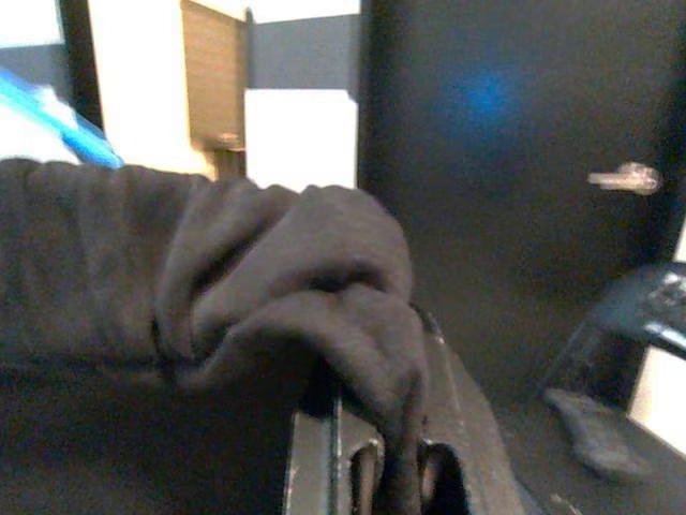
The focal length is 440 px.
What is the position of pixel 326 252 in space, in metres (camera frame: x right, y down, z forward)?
(-0.003, 0.000, 0.081)

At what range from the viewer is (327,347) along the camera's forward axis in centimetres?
6.9

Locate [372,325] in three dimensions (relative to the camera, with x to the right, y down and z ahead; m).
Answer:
(0.005, 0.012, 0.071)

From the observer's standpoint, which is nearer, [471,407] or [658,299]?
[471,407]

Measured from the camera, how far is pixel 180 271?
0.10 meters

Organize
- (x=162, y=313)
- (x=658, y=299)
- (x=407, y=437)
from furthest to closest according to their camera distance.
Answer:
(x=658, y=299) > (x=162, y=313) > (x=407, y=437)

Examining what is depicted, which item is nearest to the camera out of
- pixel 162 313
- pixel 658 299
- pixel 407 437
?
pixel 407 437

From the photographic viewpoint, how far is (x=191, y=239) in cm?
9.9

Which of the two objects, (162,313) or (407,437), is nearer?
(407,437)

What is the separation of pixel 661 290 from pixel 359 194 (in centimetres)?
86.0

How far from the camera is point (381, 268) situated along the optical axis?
79mm

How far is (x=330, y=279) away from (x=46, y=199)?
8.5cm

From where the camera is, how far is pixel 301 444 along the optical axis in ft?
0.20

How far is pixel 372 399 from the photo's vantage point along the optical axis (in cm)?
6.5

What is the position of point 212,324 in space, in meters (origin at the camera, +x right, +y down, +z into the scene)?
(-0.026, 0.015, 0.087)

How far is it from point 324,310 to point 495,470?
0.03 metres

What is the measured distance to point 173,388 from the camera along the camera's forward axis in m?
0.10

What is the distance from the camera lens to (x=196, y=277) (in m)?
0.10

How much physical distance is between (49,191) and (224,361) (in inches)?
2.83

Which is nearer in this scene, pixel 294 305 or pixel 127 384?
pixel 294 305

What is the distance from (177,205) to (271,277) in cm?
4.4

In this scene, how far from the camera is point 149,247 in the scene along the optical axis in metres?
0.11
